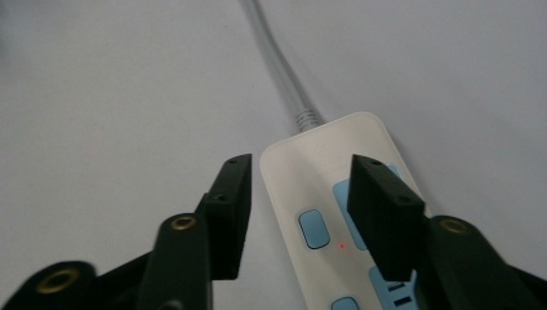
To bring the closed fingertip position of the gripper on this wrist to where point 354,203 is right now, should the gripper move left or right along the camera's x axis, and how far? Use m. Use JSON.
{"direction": "right", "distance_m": 0.020}

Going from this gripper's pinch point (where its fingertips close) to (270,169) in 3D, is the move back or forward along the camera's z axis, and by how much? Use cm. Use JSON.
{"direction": "forward", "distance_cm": 3.8}

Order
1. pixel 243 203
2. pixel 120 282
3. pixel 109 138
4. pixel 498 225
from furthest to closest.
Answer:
pixel 109 138 → pixel 498 225 → pixel 243 203 → pixel 120 282

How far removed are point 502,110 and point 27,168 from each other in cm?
32.8

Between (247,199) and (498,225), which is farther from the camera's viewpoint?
(498,225)

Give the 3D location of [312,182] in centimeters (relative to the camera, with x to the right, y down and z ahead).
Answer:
(2.0, 1.4, 14.4)

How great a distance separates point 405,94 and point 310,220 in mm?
106

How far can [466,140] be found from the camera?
16.5 centimetres

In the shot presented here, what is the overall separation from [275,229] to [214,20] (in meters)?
0.169

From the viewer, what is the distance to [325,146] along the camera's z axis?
0.490ft

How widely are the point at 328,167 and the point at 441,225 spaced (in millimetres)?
80

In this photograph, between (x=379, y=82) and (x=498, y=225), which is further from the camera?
(x=379, y=82)

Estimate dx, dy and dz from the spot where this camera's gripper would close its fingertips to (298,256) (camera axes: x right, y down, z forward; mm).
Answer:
(3, 42, 22)

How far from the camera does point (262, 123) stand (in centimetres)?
19.0

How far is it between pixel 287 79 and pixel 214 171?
8.1cm

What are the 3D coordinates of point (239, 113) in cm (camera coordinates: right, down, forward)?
(-2.3, -2.9, 19.5)

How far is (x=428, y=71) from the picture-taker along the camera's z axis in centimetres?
18.2

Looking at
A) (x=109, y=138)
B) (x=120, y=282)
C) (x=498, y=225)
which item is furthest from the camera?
(x=109, y=138)

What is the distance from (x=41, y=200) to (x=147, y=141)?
0.286ft

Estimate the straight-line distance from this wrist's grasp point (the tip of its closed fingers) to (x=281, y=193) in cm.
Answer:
3.6

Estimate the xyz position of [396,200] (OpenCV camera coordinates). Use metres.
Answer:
(0.032, 0.012, 0.072)

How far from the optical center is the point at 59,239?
18.8cm

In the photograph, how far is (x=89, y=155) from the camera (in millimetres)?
205

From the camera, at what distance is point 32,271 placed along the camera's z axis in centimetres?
18.4

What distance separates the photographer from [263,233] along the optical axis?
0.168m

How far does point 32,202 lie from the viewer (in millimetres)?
200

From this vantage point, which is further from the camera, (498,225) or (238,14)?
(238,14)
